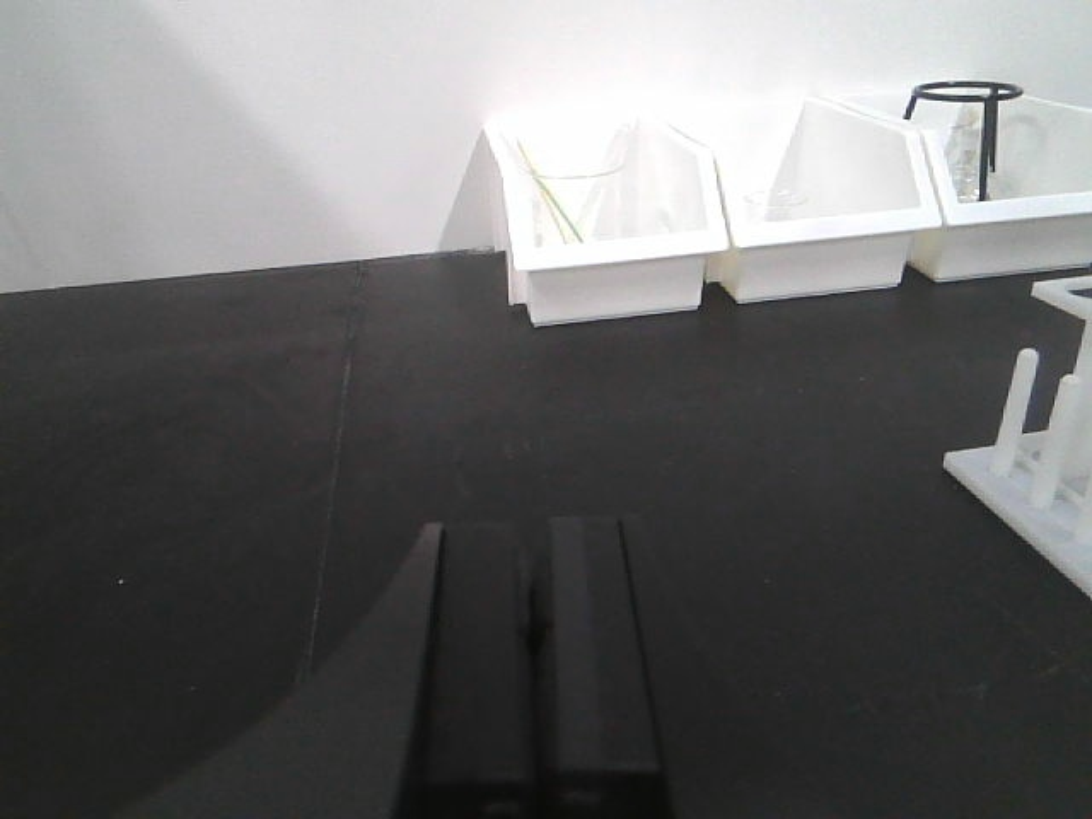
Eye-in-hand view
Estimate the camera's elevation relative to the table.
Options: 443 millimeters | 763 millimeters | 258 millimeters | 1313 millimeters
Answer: 258 millimeters
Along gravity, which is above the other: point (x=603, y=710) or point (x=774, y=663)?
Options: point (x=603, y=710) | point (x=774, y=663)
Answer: point (x=603, y=710)
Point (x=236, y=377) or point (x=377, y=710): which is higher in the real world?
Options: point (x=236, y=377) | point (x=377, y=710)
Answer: point (x=377, y=710)
